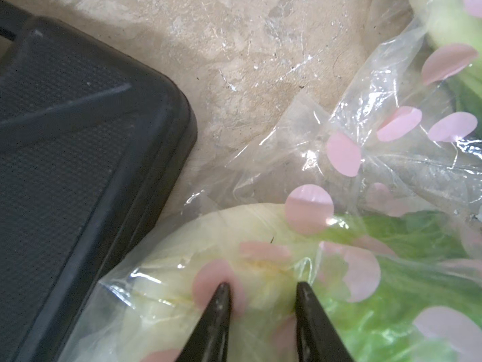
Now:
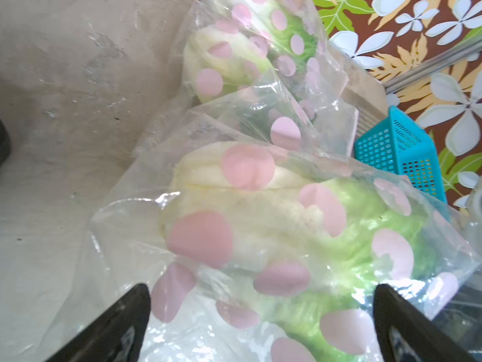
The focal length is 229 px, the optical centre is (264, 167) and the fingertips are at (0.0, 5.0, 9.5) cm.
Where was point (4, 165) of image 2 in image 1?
[192, 152]
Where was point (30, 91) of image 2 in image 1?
[214, 60]
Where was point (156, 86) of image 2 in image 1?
[350, 33]
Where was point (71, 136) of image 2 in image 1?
[252, 115]
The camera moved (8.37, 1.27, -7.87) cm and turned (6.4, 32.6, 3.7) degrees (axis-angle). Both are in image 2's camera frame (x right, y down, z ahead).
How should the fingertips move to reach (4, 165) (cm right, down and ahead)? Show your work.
Match in image 1: (192, 152)
Lens distortion: small
Corrected for the turn = (192, 152) rotated by (-6.4, -32.6, -3.7) degrees = (-10, 190)
Shift in y = 190 − 165 = 25 px
Pixels from centre = 190 − 167 = 23 px
Depth = (focal length × move down − pixels from centre × move ahead) / shift = (229 × 1.27 − 23 × (-7.87)) / 25 = (290.83 − (-181.01)) / 25 = 471.84 / 25 = 18.9 cm
Right of the camera = (x − centre x) × depth / focal length = (4 − 264) × 18.9 / 229 = -21.5 cm
Down from the camera = (y − centre y) × depth / focal length = (165 − 167) × 18.9 / 229 = -0.2 cm
From the fingertips = (right, down, depth) − fingertips = (-21.5, -0.2, 18.9) − (0.0, 5.0, 9.5) = (-21.5, -5.2, 9.4) cm
Is that point where the fingertips would close? no
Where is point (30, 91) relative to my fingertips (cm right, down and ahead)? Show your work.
Match in image 1: (214, 60)
Lens distortion: small
Corrected for the turn = (214, 60) rotated by (-6.4, -32.6, -3.7) degrees = (35, 66)
Shift in y = 66 − 91 = -25 px
Pixels from centre = 66 − 167 = -101 px
Depth = (focal length × move down − pixels from centre × move ahead) / shift = (229 × 1.27 − (-101) × (-7.87)) / (-25) = (290.83 − 794.87) / (-25) = -504.04 / (-25) = 20.2 cm
Right of the camera ≈ -20.8 cm
Down from the camera ≈ -6.3 cm
From the fingertips = (right, down, depth) − fingertips = (-20.8, -6.3, 20.2) − (0.0, 5.0, 9.5) = (-20.8, -11.3, 10.7) cm
Is that point where the fingertips would close? no
